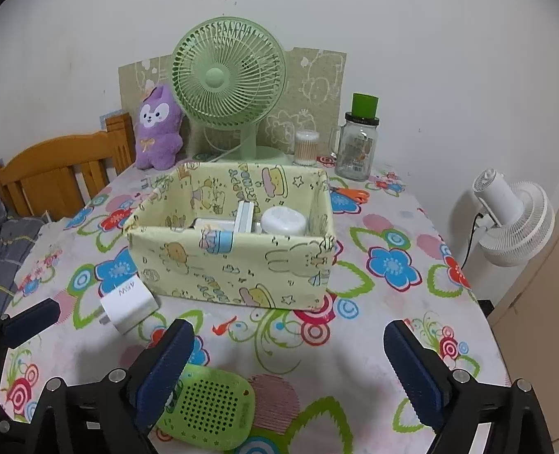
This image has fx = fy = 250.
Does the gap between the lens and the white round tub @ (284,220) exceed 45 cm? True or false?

false

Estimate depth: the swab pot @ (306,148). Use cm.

Somewhere near 56.4 cm.

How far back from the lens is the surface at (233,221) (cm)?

Approximately 36.9 cm.

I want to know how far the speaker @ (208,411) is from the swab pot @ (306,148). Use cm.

Somewhere around 53.4 cm.

